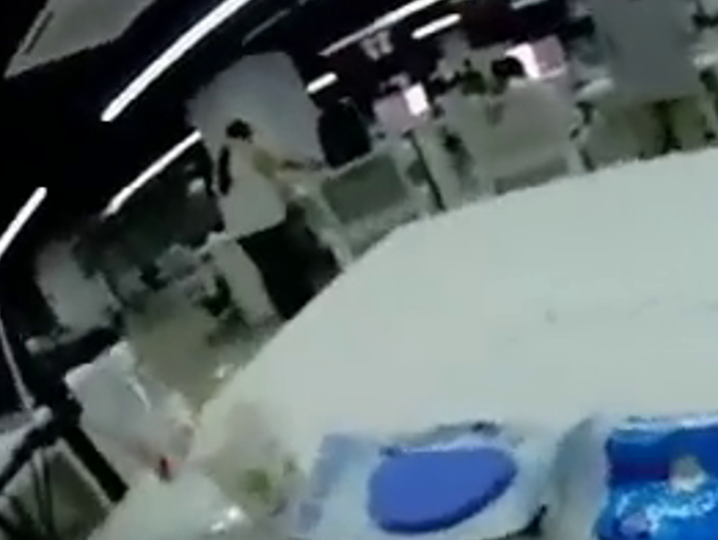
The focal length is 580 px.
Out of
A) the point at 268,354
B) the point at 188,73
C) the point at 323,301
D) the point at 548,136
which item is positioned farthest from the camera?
the point at 188,73

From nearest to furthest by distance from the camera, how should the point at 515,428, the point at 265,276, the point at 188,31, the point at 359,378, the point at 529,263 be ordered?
the point at 515,428
the point at 359,378
the point at 529,263
the point at 265,276
the point at 188,31

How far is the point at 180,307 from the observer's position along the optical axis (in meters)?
5.064

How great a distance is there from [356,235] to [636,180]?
1.973 metres

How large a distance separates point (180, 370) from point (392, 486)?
13.403 feet

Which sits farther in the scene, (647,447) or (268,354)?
(268,354)

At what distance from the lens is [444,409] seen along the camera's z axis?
471 millimetres

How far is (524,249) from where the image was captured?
77.4 cm

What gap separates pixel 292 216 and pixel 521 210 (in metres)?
2.678

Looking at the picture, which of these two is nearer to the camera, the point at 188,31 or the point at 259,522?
the point at 259,522

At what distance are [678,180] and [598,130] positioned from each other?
2.422 m

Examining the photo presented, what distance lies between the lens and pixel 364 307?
0.857 meters

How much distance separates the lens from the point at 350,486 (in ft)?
1.340

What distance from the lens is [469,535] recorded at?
0.974 ft

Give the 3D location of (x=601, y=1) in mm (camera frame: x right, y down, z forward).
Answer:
(979, -1289, 2315)

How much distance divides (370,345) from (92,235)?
5429mm

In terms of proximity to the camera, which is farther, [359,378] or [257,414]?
[359,378]

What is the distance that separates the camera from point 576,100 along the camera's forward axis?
115.50 inches

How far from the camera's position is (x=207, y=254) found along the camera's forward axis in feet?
14.037

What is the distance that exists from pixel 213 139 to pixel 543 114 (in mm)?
3570

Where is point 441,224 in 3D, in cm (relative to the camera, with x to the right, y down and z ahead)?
(15.7, -9.0, 114.1)

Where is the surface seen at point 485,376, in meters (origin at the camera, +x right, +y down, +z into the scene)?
(0.109, 0.091, 0.488)

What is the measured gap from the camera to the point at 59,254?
5324 millimetres
